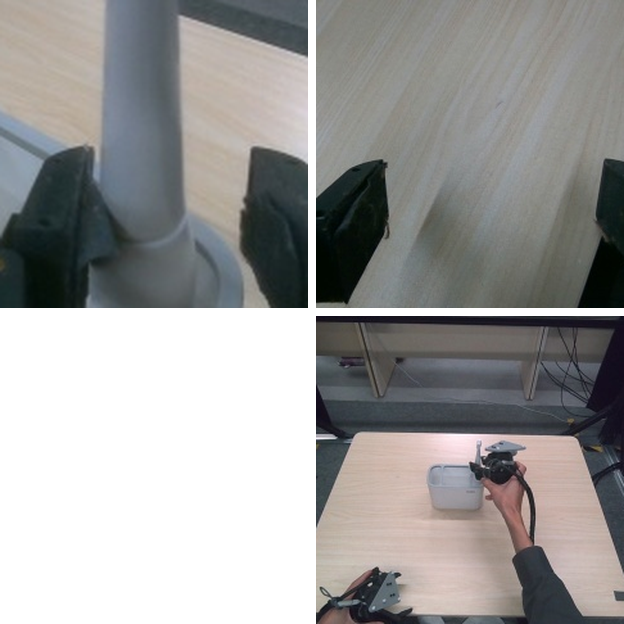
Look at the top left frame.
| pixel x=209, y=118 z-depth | 12.7 inches |
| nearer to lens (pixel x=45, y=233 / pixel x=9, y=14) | pixel x=45, y=233 |
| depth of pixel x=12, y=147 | 6.5 inches |
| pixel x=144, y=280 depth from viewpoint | 3.1 inches |
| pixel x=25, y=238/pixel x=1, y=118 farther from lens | pixel x=1, y=118 |
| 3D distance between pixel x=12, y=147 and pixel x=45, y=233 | 4.0 inches |
